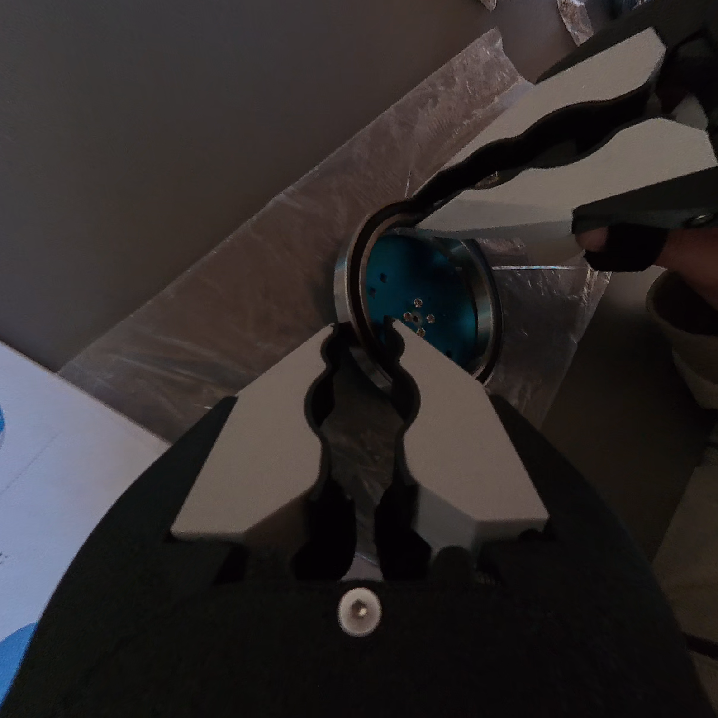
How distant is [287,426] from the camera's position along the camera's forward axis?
0.281 ft

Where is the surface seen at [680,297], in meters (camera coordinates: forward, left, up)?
(0.241, -0.218, 0.042)

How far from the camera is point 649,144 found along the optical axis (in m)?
0.121

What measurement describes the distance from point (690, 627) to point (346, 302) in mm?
245

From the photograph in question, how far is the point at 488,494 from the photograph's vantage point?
70 millimetres

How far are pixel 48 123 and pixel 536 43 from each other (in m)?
0.306

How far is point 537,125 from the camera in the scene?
5.57 inches

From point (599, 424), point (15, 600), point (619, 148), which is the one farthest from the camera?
point (599, 424)

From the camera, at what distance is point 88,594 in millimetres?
56

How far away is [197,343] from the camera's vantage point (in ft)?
0.435

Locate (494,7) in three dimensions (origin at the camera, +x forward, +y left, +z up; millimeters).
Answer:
(237, -89, 232)

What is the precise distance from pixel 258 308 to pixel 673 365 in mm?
301

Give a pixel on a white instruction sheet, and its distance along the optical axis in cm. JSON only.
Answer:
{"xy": [4, 465], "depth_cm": 10.6}

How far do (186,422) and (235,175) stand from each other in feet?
0.325

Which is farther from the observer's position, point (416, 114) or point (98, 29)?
point (416, 114)

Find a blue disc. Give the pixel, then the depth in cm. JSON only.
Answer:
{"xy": [408, 282], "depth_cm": 16.8}

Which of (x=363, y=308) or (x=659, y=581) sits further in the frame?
(x=659, y=581)

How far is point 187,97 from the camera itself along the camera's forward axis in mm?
145

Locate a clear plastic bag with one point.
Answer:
(239,291)

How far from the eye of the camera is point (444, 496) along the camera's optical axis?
0.069m

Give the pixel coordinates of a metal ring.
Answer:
(343,272)
